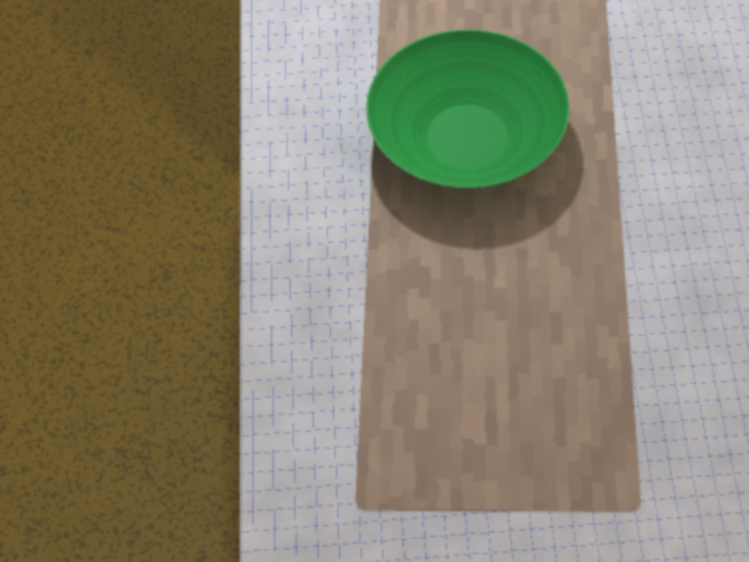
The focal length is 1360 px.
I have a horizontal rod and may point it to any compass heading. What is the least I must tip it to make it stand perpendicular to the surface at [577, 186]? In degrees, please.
Approximately 90°.
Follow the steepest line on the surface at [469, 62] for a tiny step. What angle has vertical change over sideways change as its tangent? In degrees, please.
Approximately 39°.
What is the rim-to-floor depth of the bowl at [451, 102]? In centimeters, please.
Approximately 4.1 cm.
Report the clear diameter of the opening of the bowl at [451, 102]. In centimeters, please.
Approximately 16.6 cm.
